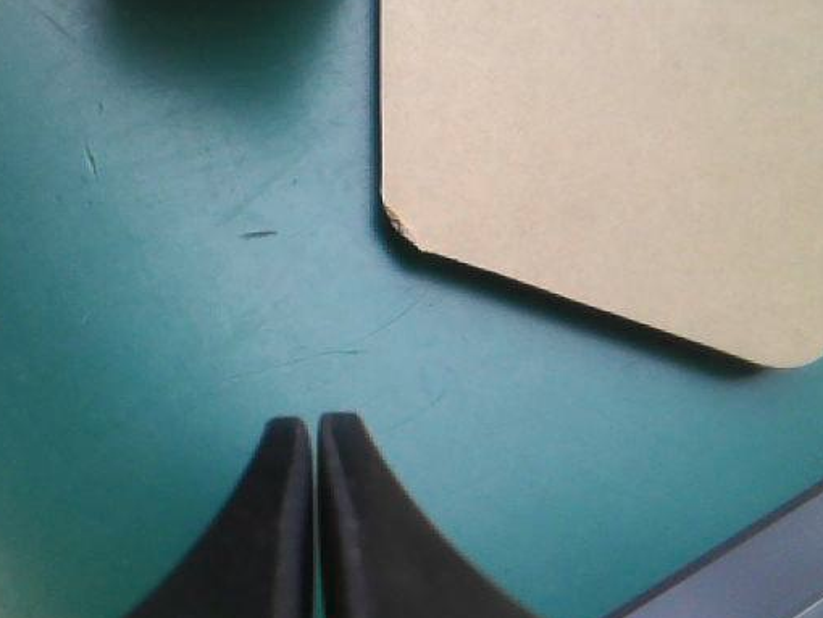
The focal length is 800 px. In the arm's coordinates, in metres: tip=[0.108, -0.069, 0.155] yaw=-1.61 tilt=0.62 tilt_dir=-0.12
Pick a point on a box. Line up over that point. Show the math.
Box: pixel (604, 129)
Where the gripper would land: (294, 475)
Offset right in the image ~ 0.091 m
Offset up in the image ~ 0.095 m
Image right, in the arm's axes = (cos(yaw), sin(yaw)) = (cos(-1.61), sin(-1.61)) = (-0.039, -0.999)
Image up, in the arm's axes = (-sin(yaw), cos(yaw)) = (0.999, -0.039)
Move = offset right * image right + offset up * image up = 0.091 * (-0.039, -0.999) + 0.095 * (0.999, -0.039) = (0.091, -0.095) m
Goal = tip + move = (0.108, -0.069) + (0.091, -0.095) = (0.199, -0.164) m
Distance to move = sqrt(0.091**2 + (-0.095)**2) = 0.132 m
Already lined up (within 0.02 m)? 0.132 >= 0.02, so no
